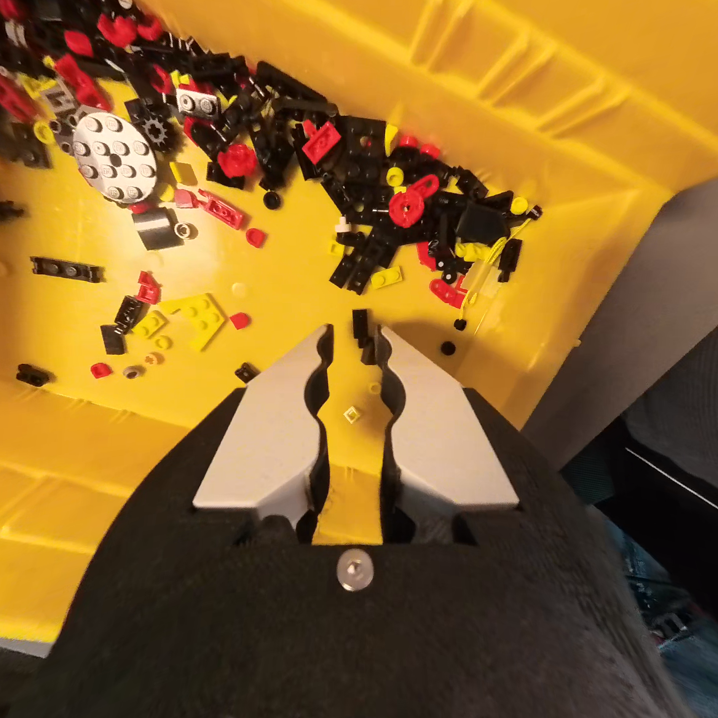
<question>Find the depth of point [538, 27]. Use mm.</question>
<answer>72</answer>
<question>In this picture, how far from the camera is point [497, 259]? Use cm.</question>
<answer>16.5</answer>
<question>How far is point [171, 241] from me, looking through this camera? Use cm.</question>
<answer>14.7</answer>
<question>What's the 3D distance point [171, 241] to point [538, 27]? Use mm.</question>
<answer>153</answer>
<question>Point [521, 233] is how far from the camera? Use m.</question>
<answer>0.161</answer>
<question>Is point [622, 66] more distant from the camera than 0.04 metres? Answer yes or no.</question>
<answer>yes</answer>
